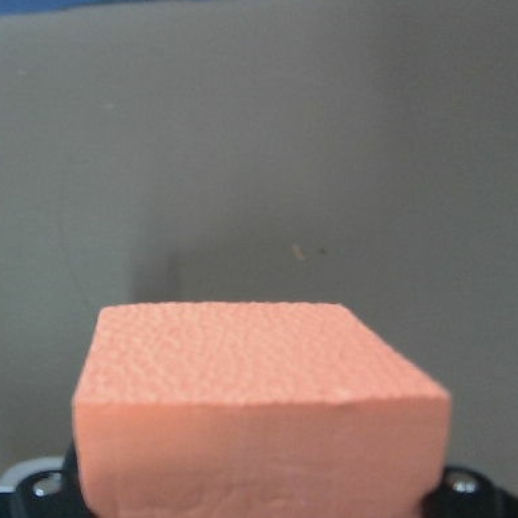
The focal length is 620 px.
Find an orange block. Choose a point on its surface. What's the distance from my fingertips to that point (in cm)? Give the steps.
Where the fingertips would meet: at (230, 427), depth ≈ 15.9 cm
Orange block: at (259, 444), depth ≈ 9.4 cm
Forward = object depth − fingertip depth = 9.4 − 15.9 = -6.5 cm
Right of the fingertips ≈ 0.0 cm
Down from the fingertips ≈ -1.3 cm
Distance = √(forward² + right² + down²) = √((-6.5)² + 0.0² + (-1.3)²) = 6.6 cm
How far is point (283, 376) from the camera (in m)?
0.103
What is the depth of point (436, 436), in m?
0.097
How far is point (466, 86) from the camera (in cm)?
16.8
